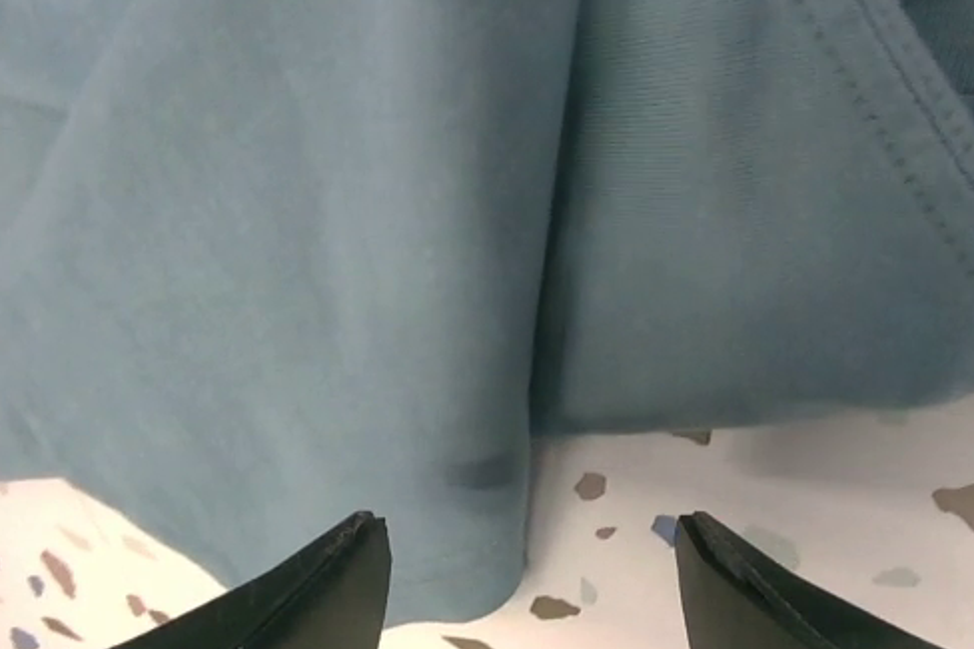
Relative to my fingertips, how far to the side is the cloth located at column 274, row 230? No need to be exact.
Estimate: 53 millimeters left.
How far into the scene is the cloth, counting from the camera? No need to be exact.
About 162 millimeters.
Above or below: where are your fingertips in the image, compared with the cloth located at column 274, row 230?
The fingertips appear below the cloth located at column 274, row 230 in the image.
